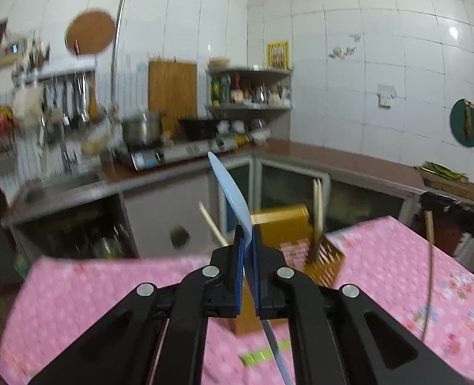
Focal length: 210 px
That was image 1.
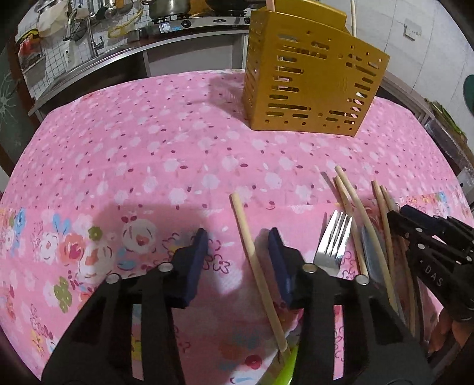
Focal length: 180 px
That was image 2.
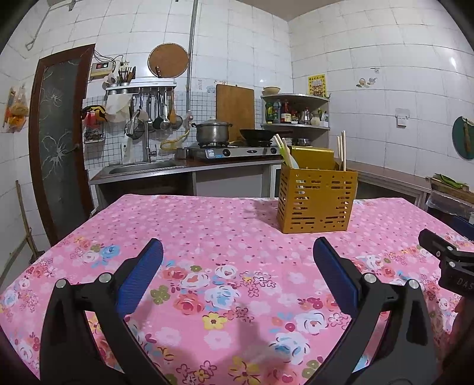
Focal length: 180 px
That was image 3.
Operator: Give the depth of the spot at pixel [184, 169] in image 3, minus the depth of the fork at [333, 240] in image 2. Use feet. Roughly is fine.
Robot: 3 feet.
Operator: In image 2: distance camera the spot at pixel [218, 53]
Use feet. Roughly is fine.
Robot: Around 3 feet.
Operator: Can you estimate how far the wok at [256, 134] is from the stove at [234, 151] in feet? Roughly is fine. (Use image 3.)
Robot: Around 1 foot.
